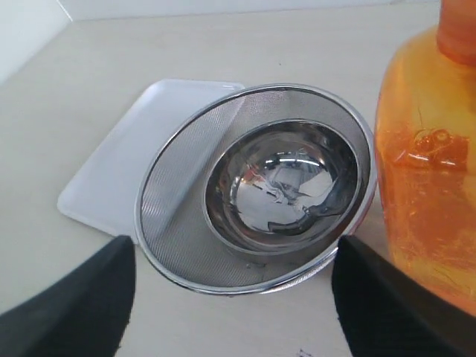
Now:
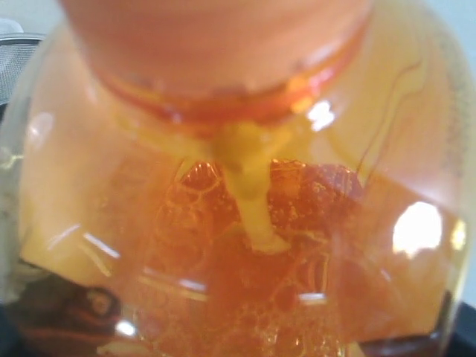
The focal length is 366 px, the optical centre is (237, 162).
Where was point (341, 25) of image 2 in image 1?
out of view
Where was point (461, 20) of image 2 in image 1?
out of view
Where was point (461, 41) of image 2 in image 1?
out of view
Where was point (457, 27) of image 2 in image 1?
out of view
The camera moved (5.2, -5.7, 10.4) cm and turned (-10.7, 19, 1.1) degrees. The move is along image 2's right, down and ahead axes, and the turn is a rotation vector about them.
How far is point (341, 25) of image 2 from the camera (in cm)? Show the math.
In image 1: out of view, so can't triangulate
Depth: about 33.7 cm
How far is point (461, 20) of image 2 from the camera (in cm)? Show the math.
In image 1: out of view, so can't triangulate
Depth: about 31.8 cm
